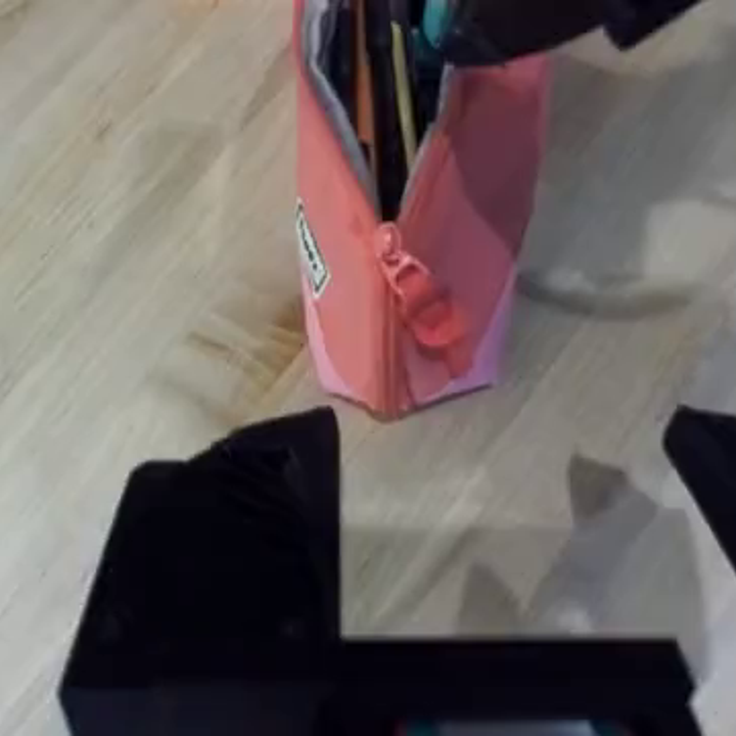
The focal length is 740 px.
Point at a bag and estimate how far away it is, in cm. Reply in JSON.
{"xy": [407, 279], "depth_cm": 24.1}
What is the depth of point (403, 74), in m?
0.321
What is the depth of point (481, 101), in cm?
26.1
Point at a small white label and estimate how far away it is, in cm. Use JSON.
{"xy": [311, 256], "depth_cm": 29.5}
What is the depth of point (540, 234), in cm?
34.0
